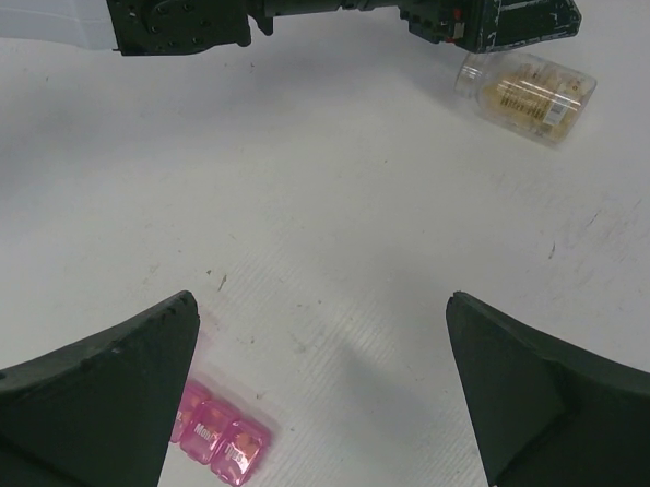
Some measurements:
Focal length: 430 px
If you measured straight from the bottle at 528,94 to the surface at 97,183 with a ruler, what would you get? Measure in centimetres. 39.3 centimetres
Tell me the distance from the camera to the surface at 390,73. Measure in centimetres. That's 39.1 centimetres.
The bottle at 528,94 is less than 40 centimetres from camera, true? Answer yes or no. yes
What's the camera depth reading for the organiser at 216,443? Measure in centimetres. Its depth is about 30.5 centimetres.
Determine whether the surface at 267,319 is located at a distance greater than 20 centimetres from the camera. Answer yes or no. yes
